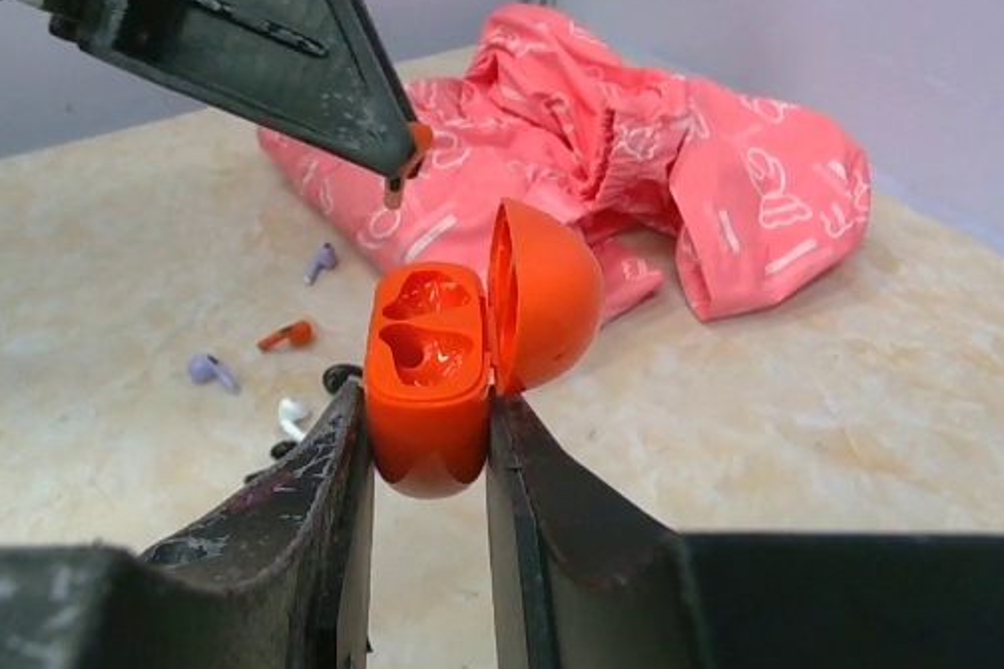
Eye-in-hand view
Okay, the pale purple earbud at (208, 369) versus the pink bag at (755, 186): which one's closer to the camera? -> The pale purple earbud
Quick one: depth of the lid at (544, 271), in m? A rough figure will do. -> About 0.12 m
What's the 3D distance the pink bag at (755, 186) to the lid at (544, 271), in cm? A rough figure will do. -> About 44 cm
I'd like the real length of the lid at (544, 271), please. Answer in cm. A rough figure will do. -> About 3 cm
